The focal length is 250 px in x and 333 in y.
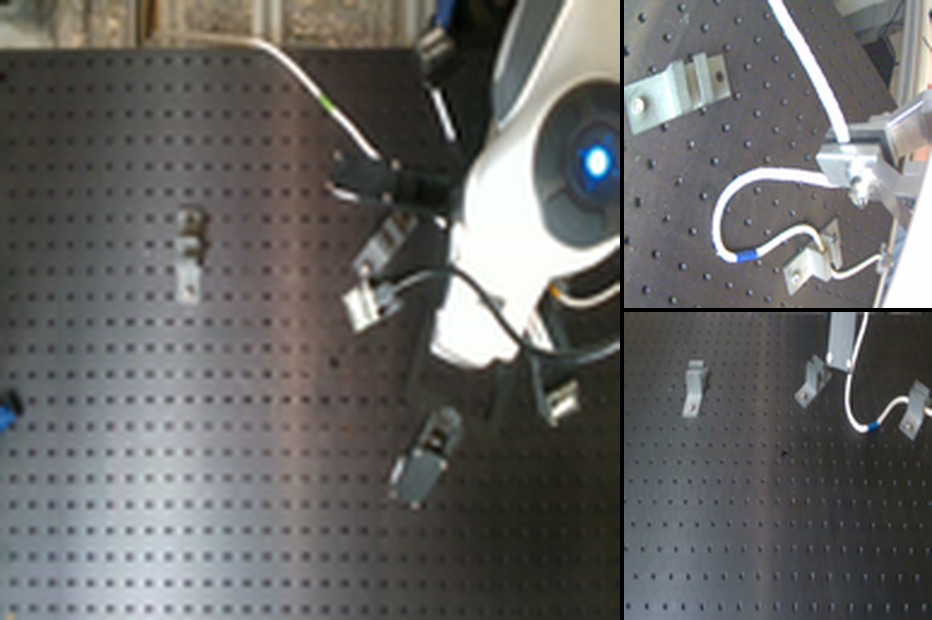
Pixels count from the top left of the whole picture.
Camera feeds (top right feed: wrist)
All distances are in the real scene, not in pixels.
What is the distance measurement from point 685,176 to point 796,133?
0.415 ft

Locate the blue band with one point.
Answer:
(743, 256)

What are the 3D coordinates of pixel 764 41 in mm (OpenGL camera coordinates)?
(-11, 86, -250)

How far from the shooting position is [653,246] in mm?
187

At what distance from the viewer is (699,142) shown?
0.211 m

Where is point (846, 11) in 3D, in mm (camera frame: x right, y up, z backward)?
(283, 428, -925)

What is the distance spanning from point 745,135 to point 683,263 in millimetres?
105

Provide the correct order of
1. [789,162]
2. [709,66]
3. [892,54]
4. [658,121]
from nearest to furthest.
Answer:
[658,121]
[709,66]
[789,162]
[892,54]

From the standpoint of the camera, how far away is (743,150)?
0.237m

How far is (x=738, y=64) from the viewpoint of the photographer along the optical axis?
0.232 meters

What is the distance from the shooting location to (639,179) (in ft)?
0.591

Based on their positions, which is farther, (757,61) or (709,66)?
(757,61)

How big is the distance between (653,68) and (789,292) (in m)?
0.224

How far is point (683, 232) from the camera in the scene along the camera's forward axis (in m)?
0.202

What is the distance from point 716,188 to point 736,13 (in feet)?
0.416

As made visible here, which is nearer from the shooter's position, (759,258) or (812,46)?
(759,258)

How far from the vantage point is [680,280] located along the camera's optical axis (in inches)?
7.87

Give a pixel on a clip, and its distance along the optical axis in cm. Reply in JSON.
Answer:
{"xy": [812, 261], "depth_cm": 28.4}

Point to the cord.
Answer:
(805, 54)

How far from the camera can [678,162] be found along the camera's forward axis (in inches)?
7.86
